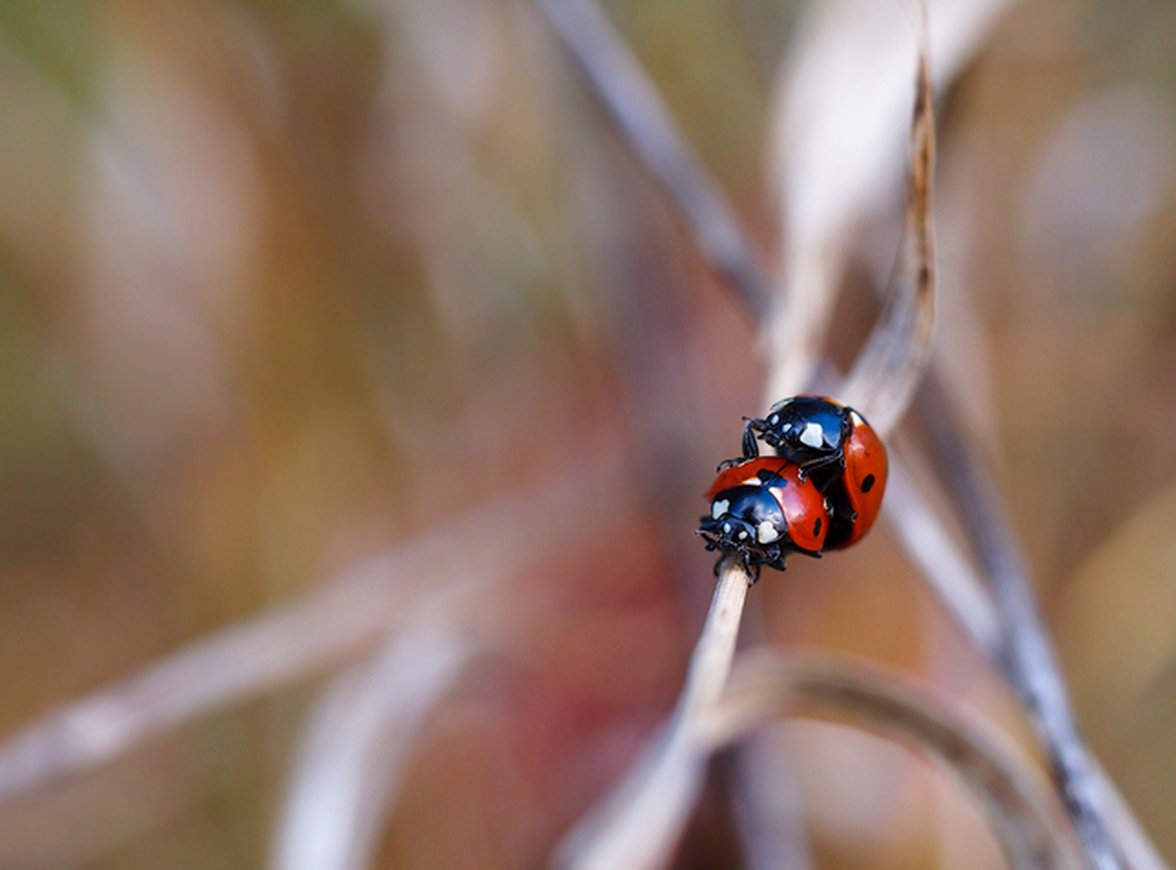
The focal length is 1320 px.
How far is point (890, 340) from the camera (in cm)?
4.7
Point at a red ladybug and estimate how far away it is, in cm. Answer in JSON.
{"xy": [828, 458], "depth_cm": 5.3}
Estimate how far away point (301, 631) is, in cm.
6.9
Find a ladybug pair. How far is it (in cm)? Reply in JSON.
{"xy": [797, 484], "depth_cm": 5.5}
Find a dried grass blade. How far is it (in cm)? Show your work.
Location: (907, 292)
Edges: (881, 431), (925, 37)
Apparent size = √((925 − 881)² + (431 − 37)²) = 396 px
Physical size ≈ 1.4 cm
Distance = focal length × physical size / apparent size = 1320 × 1.4 / 396 = 4.7 cm
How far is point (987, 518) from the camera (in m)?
0.058
